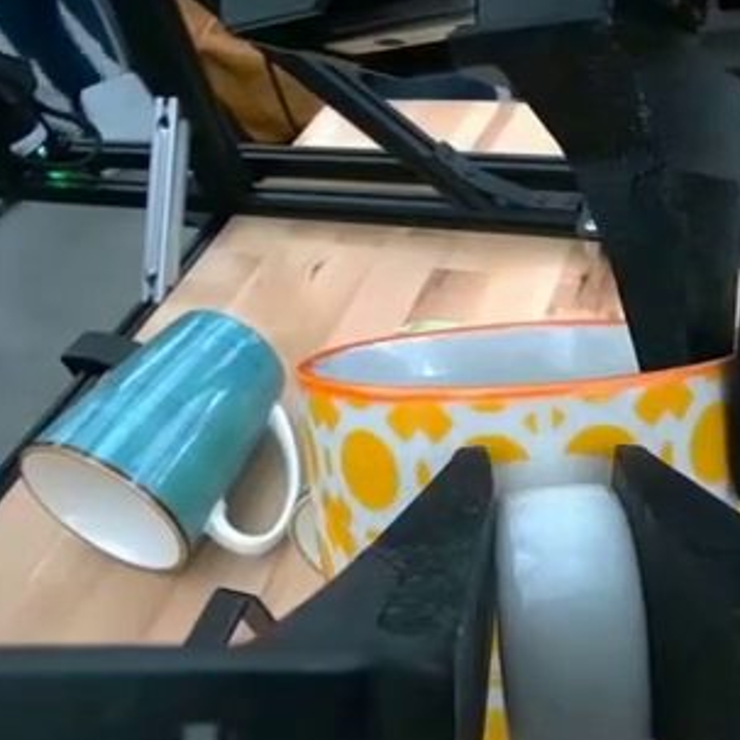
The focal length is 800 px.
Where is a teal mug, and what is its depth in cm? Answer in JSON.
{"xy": [130, 467], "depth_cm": 36.9}
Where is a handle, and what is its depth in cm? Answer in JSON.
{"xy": [238, 543], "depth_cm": 41.1}
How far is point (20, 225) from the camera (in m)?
2.40
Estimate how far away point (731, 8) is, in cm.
13.0
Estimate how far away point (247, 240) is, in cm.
63.4
